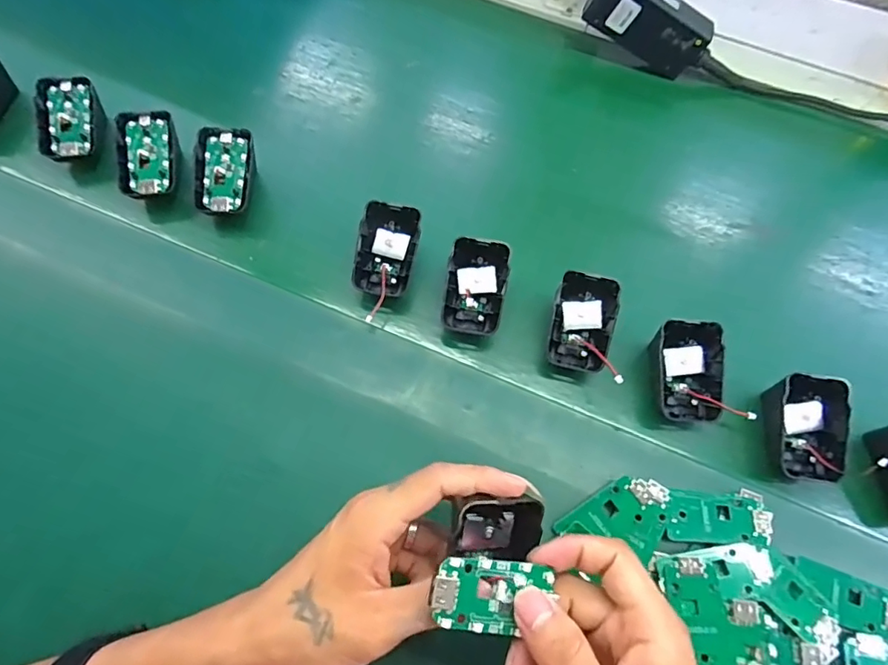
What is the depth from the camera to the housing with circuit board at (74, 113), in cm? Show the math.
Opposite edges: (71, 77), (71, 160)
Physical size across the view: about 7.1 cm
Size in the image = 160 - 77 = 83 px
Focal length: about 520 px
Distance from the camera = focal length * physical size / size in the image = 520 * 7.1 / 83 = 44.5 cm
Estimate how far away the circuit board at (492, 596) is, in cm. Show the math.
Opposite edges: (432, 581), (557, 599)
Physical size across the view: about 5.8 cm
Size in the image = sqrt((557 - 432)^2 + (599 - 581)^2) = 126 px
Distance from the camera = focal length * physical size / size in the image = 520 * 5.8 / 126 = 23.9 cm
